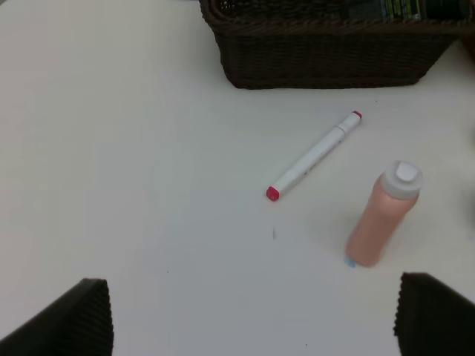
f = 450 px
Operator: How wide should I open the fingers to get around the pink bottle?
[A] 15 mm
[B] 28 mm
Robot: B
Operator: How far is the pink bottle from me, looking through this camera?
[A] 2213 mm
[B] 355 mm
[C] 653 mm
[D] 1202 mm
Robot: B
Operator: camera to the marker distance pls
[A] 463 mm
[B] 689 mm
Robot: A
